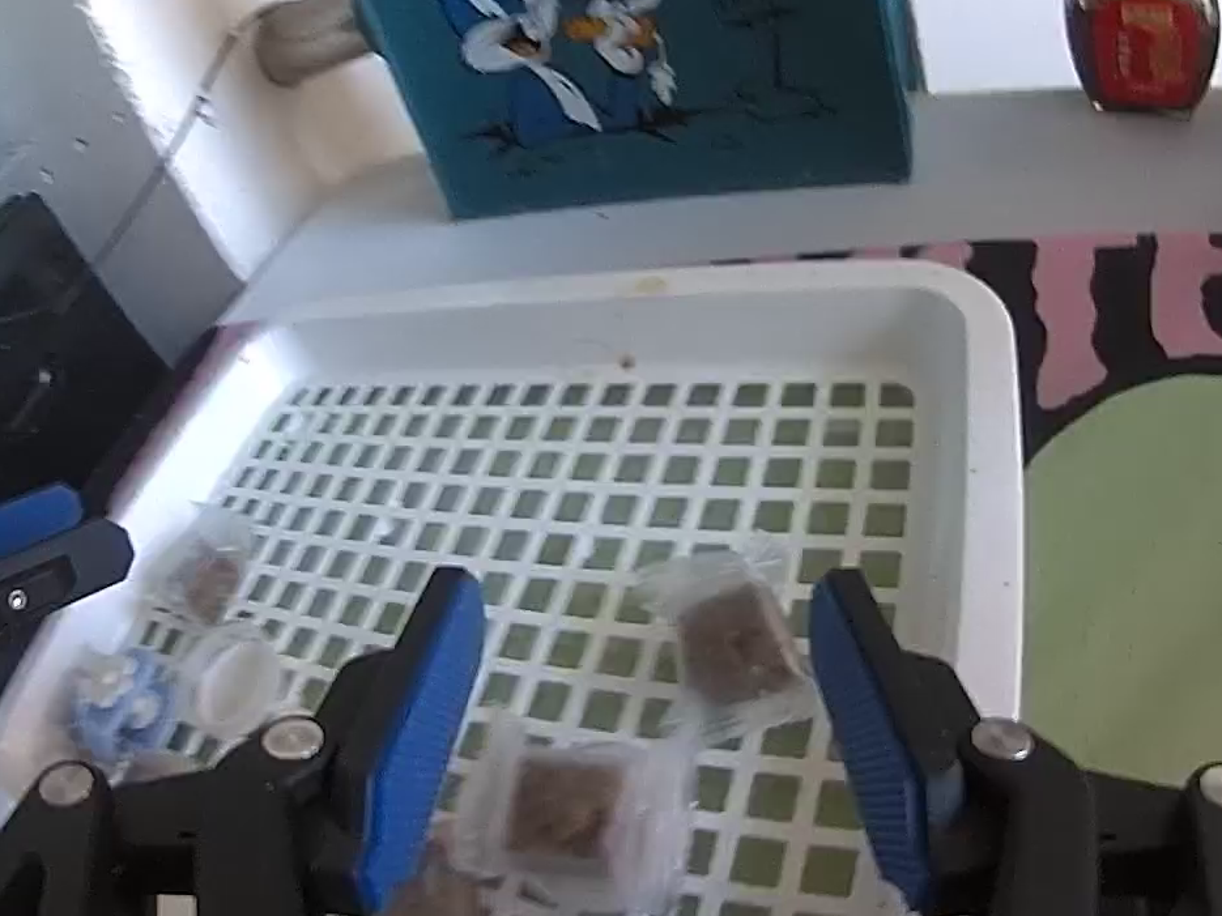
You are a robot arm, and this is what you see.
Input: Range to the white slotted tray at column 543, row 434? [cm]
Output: 26.8 cm
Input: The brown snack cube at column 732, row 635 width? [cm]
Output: 2.4 cm
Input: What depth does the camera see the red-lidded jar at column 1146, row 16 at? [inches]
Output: 11.5 in
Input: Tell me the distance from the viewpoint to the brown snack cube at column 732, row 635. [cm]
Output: 17.5 cm
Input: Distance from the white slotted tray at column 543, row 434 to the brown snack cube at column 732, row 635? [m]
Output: 0.115 m
